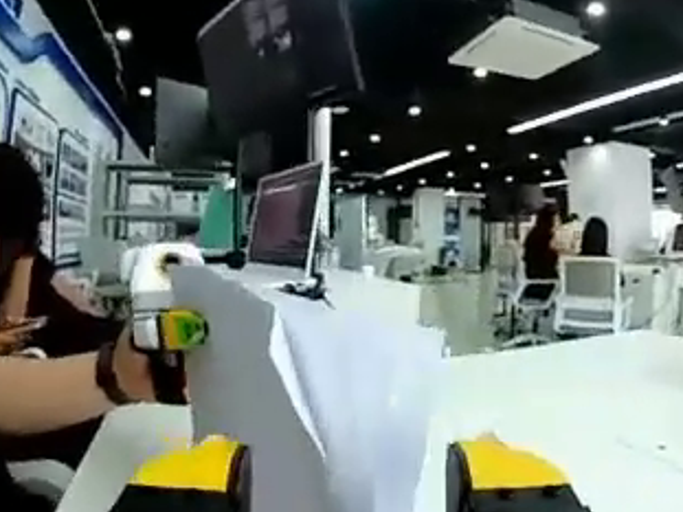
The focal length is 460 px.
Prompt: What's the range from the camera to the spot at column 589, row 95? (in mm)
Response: 4381 mm.

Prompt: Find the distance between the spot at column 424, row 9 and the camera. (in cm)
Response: 323.0 cm.

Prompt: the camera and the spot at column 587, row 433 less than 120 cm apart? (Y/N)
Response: Y.

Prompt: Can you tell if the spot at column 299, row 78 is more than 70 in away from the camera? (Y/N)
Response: N.

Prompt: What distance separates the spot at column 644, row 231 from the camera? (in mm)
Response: 5322 mm.

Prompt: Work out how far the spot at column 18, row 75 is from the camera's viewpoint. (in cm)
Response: 226.0 cm.

